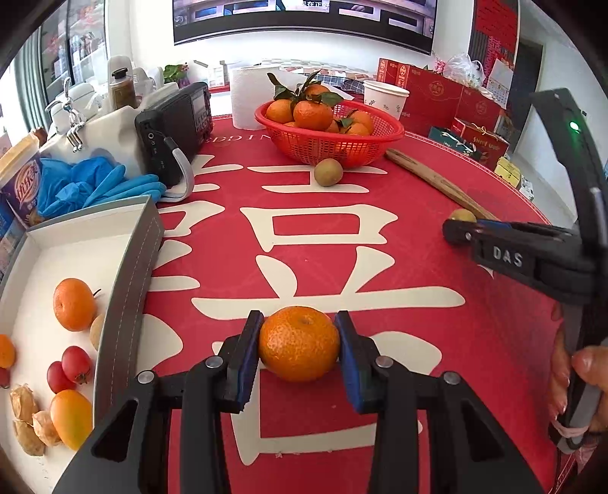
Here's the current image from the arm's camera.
To get the orange at column 298, row 338 over to the black radio at column 180, row 117, would it have to move closer to the camera or farther from the camera? Farther.
In the wrist camera's frame, what's the left/right, up/down and forward/back translation from the orange at column 298, row 338 to the paper roll at column 252, row 88? Use inches. Left by 2.5 in, up by 10.6 in, forward by 6.6 in.
The orange at column 298, row 338 stays where it is. Does the black radio at column 180, row 117 need to be moved left or right to reach it? Right.
if the fingers only open to 0.61 in, is the orange at column 298, row 338 too wide for them? Yes.
